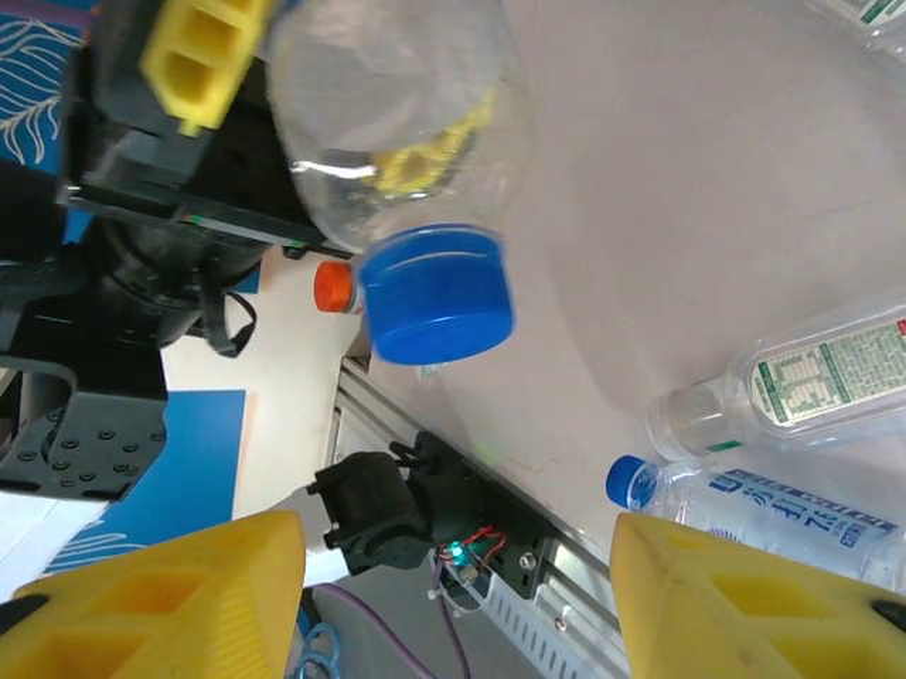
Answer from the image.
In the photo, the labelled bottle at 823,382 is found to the right of the gripper.
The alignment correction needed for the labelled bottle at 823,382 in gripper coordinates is 158 millimeters right and 51 millimeters down.
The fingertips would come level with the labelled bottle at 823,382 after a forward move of 137 millimeters.
